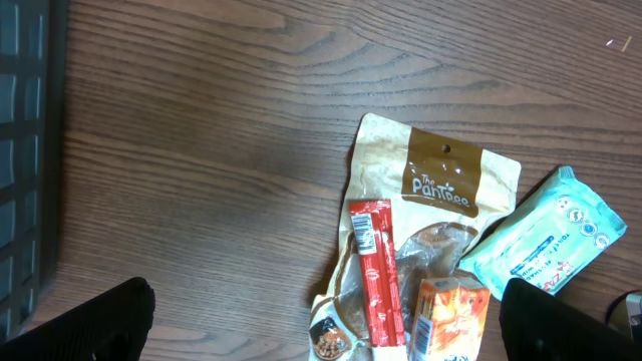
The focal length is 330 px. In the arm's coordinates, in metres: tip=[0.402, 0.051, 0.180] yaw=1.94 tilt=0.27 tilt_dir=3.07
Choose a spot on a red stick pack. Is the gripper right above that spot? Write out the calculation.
Red stick pack: at (371, 214)
Where the gripper would land: (295, 175)
Gap right in the image ≈ 0.058 m
Gap up in the image ≈ -0.027 m
Image right, in the arm's axes = (cos(yaw), sin(yaw)) = (cos(1.94), sin(1.94)) = (-0.361, 0.933)
Image up, in the arm's axes = (-sin(yaw), cos(yaw)) = (-0.933, -0.361)
Move = gap right × image right + gap up × image up = 0.058 × (-0.361, 0.933) + (-0.027) × (-0.933, -0.361) = (0.004, 0.064) m
Goal = tip + move = (0.402, 0.051) + (0.004, 0.064) = (0.406, 0.115) m
Length of the move = √(0.004² + 0.064²) = 0.064 m
Lined up (within 0.02 m)? 0.064 ≥ 0.02, so no
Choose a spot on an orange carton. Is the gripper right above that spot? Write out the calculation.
Orange carton: at (453, 296)
Where the gripper would land: (295, 175)
Gap right in the image ≈ 0.118 m
Gap up in the image ≈ -0.084 m
Image right, in the arm's axes = (cos(yaw), sin(yaw)) = (cos(1.94), sin(1.94)) = (-0.361, 0.933)
Image up, in the arm's axes = (-sin(yaw), cos(yaw)) = (-0.933, -0.361)
Move = gap right × image right + gap up × image up = 0.118 × (-0.361, 0.933) + (-0.084) × (-0.933, -0.361) = (0.036, 0.140) m
Goal = tip + move = (0.402, 0.051) + (0.036, 0.140) = (0.438, 0.191) m
Length of the move = √(0.036² + 0.140²) = 0.145 m
Lined up (within 0.02 m)? 0.145 ≥ 0.02, so no
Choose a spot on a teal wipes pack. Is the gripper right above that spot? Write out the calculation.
Teal wipes pack: at (552, 237)
Where the gripper would land: (295, 175)
Gap right in the image ≈ 0.230 m
Gap up in the image ≈ -0.057 m
Image right, in the arm's axes = (cos(yaw), sin(yaw)) = (cos(1.94), sin(1.94)) = (-0.361, 0.933)
Image up, in the arm's axes = (-sin(yaw), cos(yaw)) = (-0.933, -0.361)
Move = gap right × image right + gap up × image up = 0.230 × (-0.361, 0.933) + (-0.057) × (-0.933, -0.361) = (-0.030, 0.235) m
Goal = tip + move = (0.402, 0.051) + (-0.030, 0.235) = (0.372, 0.286) m
Length of the move = √((-0.030)² + 0.235²) = 0.237 m
Lined up (within 0.02 m)? 0.237 ≥ 0.02, so no
